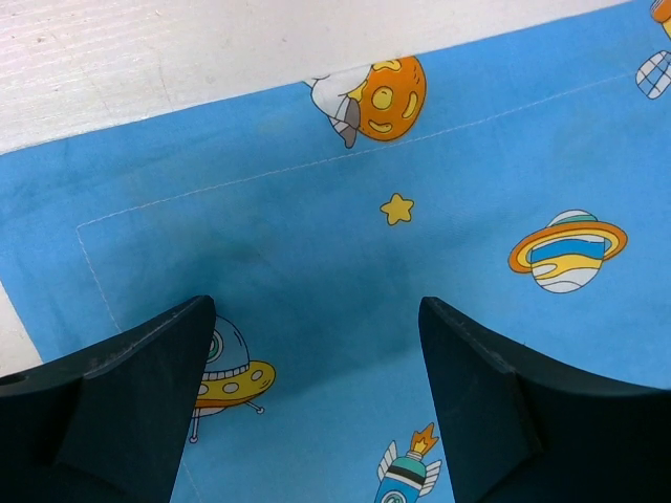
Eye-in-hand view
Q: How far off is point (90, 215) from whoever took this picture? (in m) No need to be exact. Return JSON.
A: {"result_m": 0.13}
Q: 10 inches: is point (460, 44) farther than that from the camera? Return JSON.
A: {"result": false}
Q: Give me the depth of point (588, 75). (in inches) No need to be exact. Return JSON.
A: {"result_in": 7}
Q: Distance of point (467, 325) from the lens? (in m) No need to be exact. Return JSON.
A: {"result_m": 0.11}
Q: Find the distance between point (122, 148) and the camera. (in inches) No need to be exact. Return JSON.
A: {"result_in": 5}
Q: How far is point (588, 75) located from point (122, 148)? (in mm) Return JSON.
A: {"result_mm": 189}
